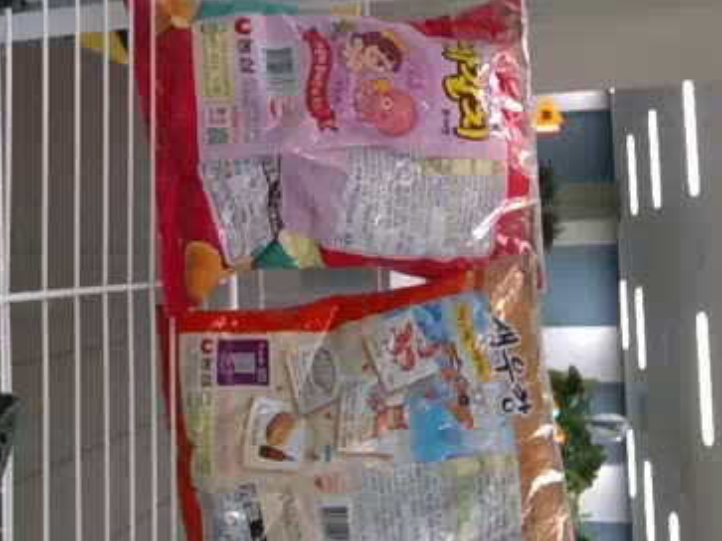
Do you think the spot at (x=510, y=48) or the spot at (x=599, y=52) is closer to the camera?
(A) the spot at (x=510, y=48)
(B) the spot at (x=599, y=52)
A
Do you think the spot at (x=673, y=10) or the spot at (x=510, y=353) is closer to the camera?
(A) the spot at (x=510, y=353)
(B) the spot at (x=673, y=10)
A
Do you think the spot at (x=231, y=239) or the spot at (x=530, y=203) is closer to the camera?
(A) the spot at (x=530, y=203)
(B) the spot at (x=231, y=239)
B
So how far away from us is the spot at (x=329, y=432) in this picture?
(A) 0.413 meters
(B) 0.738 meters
A
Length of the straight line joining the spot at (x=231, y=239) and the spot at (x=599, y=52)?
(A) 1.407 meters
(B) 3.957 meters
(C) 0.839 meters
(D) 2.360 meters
A
